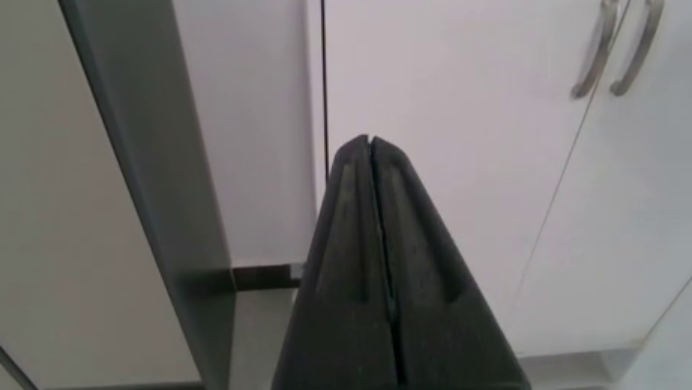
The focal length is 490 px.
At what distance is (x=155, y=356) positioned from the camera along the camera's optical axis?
56.2 cm

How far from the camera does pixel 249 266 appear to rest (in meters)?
0.820

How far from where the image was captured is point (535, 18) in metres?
0.344

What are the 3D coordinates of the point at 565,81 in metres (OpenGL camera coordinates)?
(0.171, 0.089, -0.380)

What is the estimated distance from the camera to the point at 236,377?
745 millimetres

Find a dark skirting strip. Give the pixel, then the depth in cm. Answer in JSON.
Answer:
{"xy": [260, 275], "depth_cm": 83.6}

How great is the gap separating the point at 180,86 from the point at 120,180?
194mm

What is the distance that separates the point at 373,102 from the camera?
371 mm

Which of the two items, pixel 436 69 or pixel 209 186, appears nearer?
pixel 436 69

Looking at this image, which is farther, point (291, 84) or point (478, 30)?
point (291, 84)

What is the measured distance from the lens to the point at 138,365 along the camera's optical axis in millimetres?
570

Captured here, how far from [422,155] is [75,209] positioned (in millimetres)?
296

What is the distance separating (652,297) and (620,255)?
109 mm

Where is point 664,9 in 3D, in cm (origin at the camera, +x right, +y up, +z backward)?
(23.0, 13.4, -35.1)

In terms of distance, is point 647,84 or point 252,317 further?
point 252,317

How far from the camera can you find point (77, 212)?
40.8 centimetres

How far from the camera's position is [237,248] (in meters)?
0.790

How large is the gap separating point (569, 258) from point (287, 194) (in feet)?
1.267
